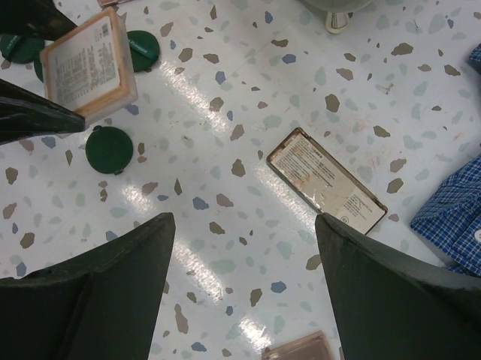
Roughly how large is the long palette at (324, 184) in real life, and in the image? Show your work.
Actual size ≈ 12.9 cm
Edges: (280, 143), (372, 228)
Apparent size = √((372 − 280)² + (228 − 143)²) = 125 px
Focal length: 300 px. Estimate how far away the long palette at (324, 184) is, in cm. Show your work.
Depth = focal length × actual size ÷ apparent size = 300 × 12.9 ÷ 125 = 31.0 cm
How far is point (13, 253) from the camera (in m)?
0.325
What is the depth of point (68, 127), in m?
0.182
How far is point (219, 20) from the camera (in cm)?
34.6
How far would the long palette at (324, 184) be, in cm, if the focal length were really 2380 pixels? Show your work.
Depth = focal length × actual size ÷ apparent size = 2380 × 12.9 ÷ 125 = 245.6 cm
